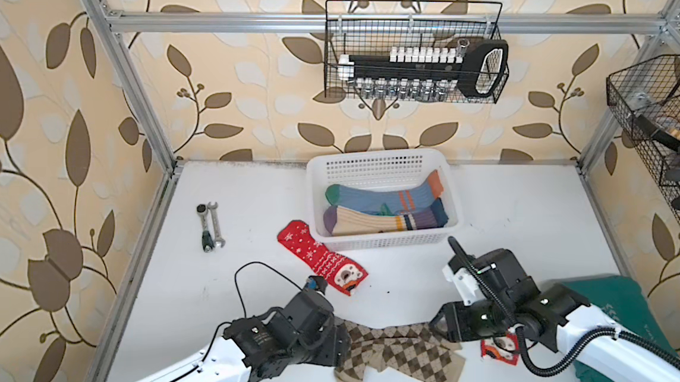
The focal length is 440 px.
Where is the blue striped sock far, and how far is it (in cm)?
(431, 188), 110.0 cm
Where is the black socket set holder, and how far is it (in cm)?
(481, 66), 85.1 cm
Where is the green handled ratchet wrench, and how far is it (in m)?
(208, 243), 1.045 m
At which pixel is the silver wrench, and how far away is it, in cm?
(212, 207), 113.0 cm
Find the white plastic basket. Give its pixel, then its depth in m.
(356, 199), 1.125 m
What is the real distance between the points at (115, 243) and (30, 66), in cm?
41.1
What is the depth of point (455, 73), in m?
0.864
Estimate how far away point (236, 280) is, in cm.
71.4
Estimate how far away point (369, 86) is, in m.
0.886
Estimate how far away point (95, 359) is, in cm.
93.4
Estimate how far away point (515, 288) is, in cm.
64.3
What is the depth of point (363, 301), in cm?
97.8
